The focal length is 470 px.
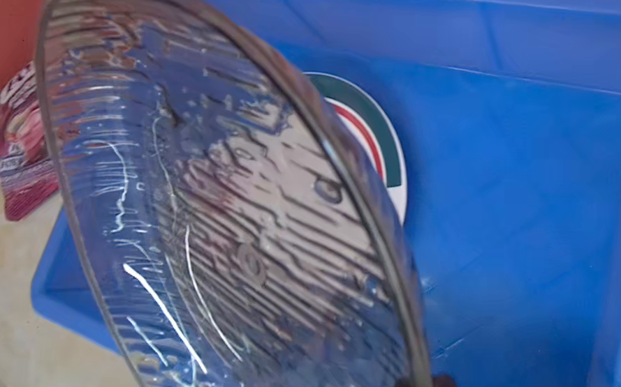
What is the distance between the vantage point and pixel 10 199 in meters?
0.538

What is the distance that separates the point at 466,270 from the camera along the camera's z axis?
0.304 meters

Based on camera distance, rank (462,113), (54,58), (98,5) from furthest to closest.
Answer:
(462,113)
(54,58)
(98,5)

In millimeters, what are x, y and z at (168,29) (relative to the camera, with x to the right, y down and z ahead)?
(-30, -35, 112)

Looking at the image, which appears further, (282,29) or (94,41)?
(282,29)

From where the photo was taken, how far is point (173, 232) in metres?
0.150

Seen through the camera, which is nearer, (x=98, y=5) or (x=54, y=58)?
(x=98, y=5)

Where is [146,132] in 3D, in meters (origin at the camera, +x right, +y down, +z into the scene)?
(-0.041, -0.016, 0.138)

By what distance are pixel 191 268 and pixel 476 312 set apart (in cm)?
21.1

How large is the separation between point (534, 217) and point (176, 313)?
22.3 cm

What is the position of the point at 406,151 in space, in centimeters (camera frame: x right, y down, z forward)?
(7.2, -2.9, 33.9)

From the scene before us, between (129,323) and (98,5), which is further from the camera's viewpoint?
(129,323)

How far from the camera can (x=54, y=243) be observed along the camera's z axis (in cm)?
36.9

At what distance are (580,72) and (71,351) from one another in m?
0.471

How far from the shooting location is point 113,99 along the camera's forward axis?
13.9 cm

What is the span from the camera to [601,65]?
0.803ft

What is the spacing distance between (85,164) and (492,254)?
23.4 centimetres

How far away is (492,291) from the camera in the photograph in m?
0.294

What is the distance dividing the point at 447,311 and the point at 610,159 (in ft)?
0.466

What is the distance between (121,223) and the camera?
0.542 feet

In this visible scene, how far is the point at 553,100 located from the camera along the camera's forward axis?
289 mm

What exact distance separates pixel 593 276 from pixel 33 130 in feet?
1.690

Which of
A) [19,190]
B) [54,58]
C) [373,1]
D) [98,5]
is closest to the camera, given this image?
[98,5]
